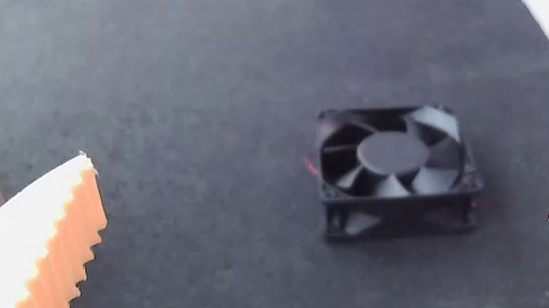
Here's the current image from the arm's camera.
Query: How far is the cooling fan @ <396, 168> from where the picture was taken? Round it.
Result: About 36 centimeters
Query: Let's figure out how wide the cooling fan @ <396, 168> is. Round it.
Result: About 9 centimeters
